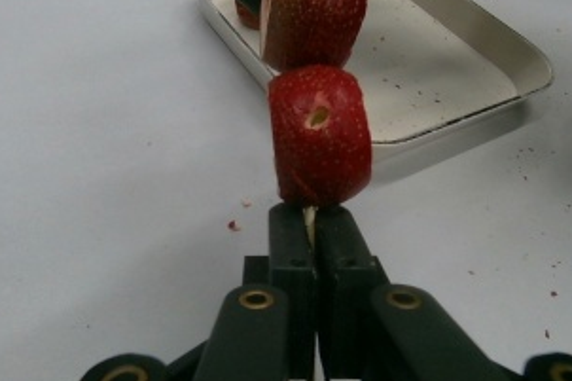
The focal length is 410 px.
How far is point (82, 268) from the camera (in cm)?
12.5
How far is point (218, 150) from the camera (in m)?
0.162
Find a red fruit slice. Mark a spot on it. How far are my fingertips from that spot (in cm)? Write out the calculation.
Where the fingertips would meet: pixel (298, 237), depth ≈ 11.4 cm
Red fruit slice: pixel (321, 127), depth ≈ 8.5 cm
Ahead = object depth - fingertip depth = 8.5 - 11.4 = -2.9 cm
Right of the fingertips ≈ 0.2 cm
Down from the fingertips ≈ -2.5 cm
Straight-line distance = √(ahead² + right² + down²) = √((-2.9)² + 0.2² + (-2.5)²) = 3.8 cm
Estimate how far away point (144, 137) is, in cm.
16.0
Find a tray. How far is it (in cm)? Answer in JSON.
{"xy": [442, 65], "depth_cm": 21.9}
